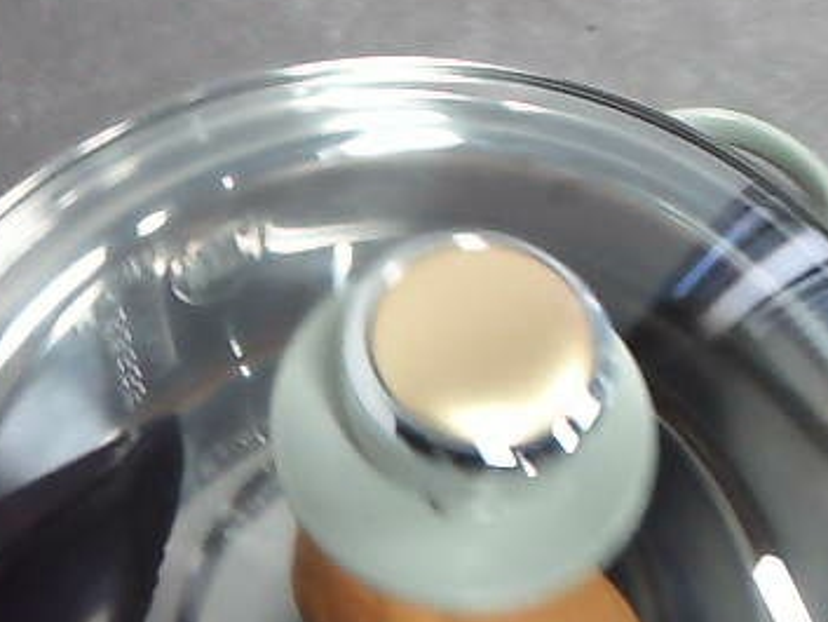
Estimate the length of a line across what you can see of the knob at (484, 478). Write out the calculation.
True size ≈ 6.5 cm
Edge pixels: (376, 262), (544, 598)
Size in pixels = √((544 − 376)² + (598 − 262)²) = 376 px
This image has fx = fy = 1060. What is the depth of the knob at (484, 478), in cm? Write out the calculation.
Distance = focal length × true size / size in pixels = 1060 × 6.5 / 376 = 18.3 cm
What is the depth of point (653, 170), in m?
0.301
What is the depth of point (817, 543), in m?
0.280
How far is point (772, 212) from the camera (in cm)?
29.8
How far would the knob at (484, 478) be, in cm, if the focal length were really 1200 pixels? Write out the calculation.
Distance = focal length × true size / size in pixels = 1200 × 6.5 / 376 = 20.7 cm
